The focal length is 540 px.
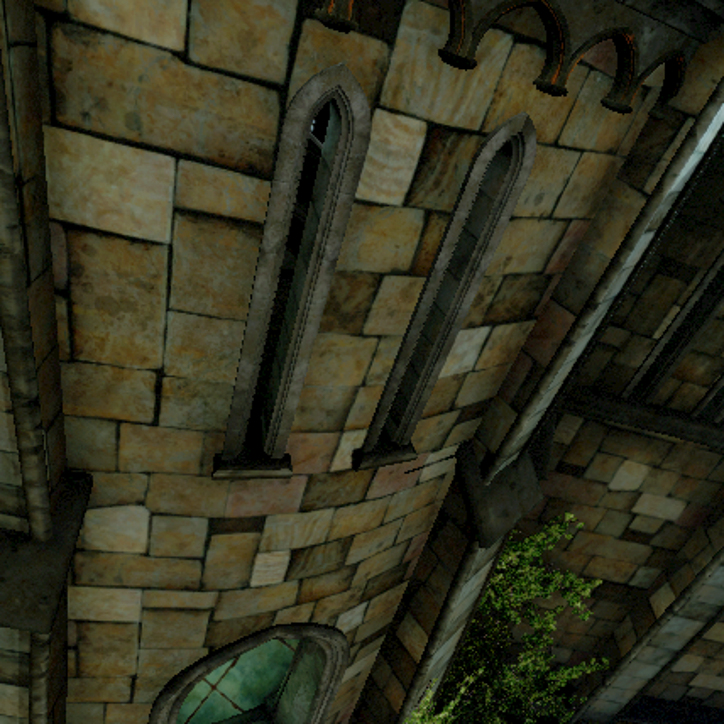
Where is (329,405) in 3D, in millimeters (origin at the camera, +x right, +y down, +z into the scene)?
(-210, 280, 3676)

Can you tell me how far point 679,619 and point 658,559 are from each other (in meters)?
0.86

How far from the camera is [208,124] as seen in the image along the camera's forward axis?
241 centimetres

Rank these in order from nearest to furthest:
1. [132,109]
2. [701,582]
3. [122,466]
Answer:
[132,109] → [122,466] → [701,582]

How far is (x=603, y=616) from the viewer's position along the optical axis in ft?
27.8

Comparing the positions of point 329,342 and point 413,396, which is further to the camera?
point 413,396

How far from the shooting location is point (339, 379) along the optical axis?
3.55 meters

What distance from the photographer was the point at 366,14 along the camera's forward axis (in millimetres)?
2203

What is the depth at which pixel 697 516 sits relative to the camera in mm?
7297

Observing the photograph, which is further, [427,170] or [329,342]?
[329,342]

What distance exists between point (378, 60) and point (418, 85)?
0.23 metres

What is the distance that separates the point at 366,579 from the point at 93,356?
3.56 meters

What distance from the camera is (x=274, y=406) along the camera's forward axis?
3.57m

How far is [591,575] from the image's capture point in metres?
7.99

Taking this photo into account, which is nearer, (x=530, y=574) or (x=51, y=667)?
(x=51, y=667)

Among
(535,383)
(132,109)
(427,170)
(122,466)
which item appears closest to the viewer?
(132,109)

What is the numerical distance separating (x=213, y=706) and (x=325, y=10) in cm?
907

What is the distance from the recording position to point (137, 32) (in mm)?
2181

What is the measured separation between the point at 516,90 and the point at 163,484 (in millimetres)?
3324

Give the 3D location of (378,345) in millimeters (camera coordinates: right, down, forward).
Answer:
(112, -111, 3458)

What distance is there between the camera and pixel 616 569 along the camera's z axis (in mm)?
7901

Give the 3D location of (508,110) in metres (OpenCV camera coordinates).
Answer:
(0.75, -1.29, 2.67)

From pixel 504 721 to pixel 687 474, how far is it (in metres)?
4.95
